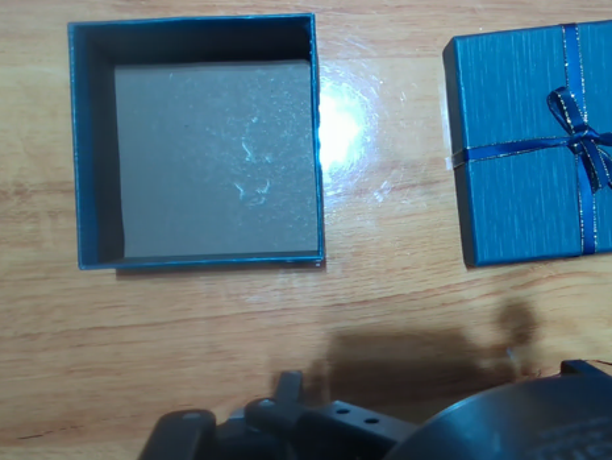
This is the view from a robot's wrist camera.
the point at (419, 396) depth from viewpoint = 0.425m
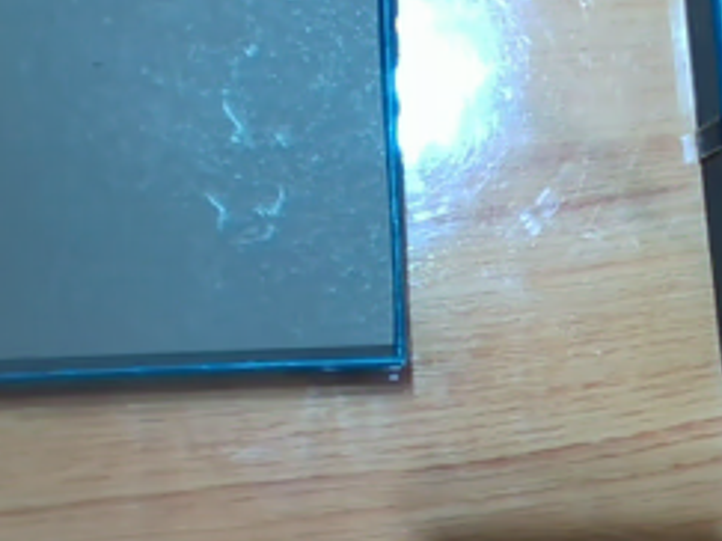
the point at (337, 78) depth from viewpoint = 0.423m
